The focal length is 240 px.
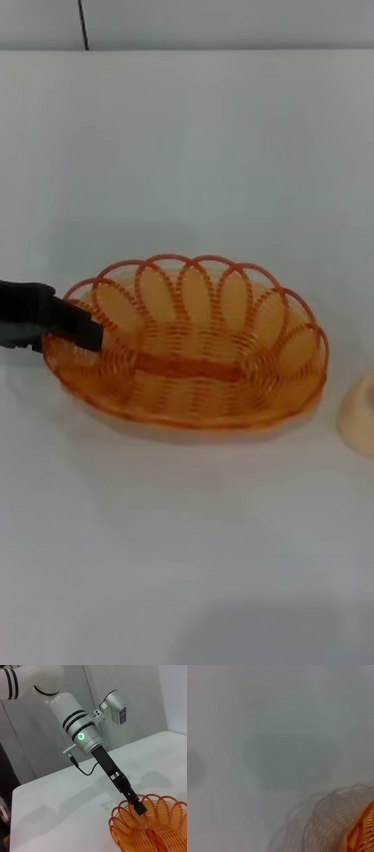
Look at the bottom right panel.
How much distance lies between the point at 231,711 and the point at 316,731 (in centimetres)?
9.7

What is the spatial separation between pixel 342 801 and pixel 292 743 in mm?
80

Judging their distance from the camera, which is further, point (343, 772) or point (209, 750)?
point (343, 772)

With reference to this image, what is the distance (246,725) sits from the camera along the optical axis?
0.206 m

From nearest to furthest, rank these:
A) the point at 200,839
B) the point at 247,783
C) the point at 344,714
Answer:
1. the point at 200,839
2. the point at 247,783
3. the point at 344,714

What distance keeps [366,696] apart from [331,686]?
0.233 feet

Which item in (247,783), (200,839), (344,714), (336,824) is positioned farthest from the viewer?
(344,714)

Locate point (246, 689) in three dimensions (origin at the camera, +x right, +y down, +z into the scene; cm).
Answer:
(-3.1, -6.3, 21.8)

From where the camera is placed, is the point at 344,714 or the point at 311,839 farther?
the point at 344,714

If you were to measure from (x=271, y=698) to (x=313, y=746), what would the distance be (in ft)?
0.210

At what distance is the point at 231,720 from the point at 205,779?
0.056 metres

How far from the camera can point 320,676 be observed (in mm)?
289

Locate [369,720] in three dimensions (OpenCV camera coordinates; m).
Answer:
(0.119, -0.051, 0.319)

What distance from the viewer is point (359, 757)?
0.926 ft

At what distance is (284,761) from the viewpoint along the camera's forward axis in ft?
0.710

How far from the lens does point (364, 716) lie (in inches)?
12.43

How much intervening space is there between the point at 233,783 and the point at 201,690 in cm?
8.0

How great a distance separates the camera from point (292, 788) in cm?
21.1

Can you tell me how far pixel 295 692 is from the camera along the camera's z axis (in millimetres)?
256

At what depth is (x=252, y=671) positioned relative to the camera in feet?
0.755

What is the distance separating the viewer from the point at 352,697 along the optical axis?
1.030 feet

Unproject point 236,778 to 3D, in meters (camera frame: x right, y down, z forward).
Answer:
(-0.034, 0.016, 0.184)

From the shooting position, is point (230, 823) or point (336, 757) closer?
point (230, 823)
